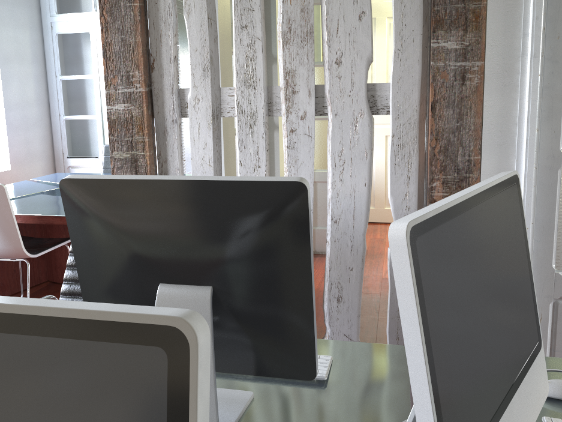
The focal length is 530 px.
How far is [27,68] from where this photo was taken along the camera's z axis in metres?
5.44

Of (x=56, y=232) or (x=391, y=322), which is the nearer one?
(x=391, y=322)

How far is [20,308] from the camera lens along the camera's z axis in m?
0.38

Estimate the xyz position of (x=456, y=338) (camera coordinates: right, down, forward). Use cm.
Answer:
(22, 16, 68)

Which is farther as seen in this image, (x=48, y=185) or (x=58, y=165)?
(x=58, y=165)

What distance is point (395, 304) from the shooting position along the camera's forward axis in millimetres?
2118

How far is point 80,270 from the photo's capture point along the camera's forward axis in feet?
3.55

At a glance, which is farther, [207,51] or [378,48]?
[378,48]

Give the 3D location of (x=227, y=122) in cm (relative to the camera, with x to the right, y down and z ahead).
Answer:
(-25, -41, 245)

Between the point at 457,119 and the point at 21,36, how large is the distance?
16.3ft

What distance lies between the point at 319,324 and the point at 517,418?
2407 mm

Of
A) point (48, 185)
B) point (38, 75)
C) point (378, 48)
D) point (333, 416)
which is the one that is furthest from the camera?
point (38, 75)

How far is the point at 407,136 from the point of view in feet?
6.46

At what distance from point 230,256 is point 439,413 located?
1.53 ft

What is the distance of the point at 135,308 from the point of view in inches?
14.9

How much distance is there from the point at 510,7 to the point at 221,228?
139cm

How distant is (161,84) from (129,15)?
29 cm

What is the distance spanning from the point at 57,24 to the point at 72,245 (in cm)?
533

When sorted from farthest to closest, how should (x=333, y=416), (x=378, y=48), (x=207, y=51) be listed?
1. (x=378, y=48)
2. (x=207, y=51)
3. (x=333, y=416)

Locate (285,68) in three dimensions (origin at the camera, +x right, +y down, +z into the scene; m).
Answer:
(0.02, -0.54, 2.01)

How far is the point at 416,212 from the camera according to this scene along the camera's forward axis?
66cm

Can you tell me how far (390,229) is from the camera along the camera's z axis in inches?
23.7

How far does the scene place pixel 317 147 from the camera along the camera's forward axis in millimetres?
4407
